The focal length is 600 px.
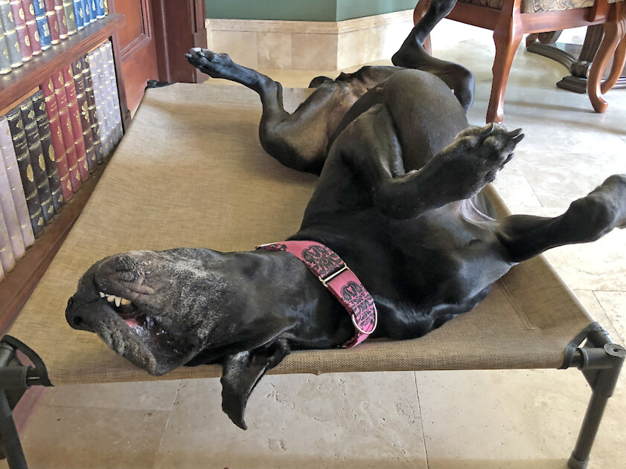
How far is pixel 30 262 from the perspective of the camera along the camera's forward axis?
4.71 feet

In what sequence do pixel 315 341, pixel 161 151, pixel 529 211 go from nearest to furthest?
pixel 315 341 → pixel 161 151 → pixel 529 211

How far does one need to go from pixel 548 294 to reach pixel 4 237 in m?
1.19

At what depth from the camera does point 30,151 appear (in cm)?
146

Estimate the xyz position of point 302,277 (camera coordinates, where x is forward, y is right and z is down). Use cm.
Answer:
(104, -2, 7)

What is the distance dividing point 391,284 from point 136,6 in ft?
6.86

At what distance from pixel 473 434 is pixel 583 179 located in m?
1.58

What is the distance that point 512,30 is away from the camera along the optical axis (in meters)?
2.92

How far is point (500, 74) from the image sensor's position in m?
3.00

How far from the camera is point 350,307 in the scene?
3.41 feet

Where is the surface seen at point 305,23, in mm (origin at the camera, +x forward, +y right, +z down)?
(3873, -47, -1356)

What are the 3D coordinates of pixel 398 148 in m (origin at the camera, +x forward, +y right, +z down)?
(1.24, 0.18, -0.18)

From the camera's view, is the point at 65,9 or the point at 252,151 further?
the point at 252,151

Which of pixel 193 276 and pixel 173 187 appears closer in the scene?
pixel 193 276

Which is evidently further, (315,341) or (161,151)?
(161,151)

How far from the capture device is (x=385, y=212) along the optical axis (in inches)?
42.9

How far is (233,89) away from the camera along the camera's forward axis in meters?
2.29

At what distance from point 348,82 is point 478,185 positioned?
942 millimetres

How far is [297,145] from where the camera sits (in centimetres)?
180

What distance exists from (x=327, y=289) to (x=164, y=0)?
2290mm

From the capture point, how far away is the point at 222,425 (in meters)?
1.39

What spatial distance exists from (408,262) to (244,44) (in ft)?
10.4

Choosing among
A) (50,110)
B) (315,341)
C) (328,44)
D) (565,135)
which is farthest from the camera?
(328,44)
